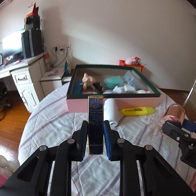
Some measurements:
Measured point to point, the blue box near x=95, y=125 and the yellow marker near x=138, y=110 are 177 millimeters apart.
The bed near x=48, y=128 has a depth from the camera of 192 millimeters.
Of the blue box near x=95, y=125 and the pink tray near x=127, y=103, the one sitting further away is the pink tray.
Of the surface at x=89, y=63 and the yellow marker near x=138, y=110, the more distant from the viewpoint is the surface at x=89, y=63.
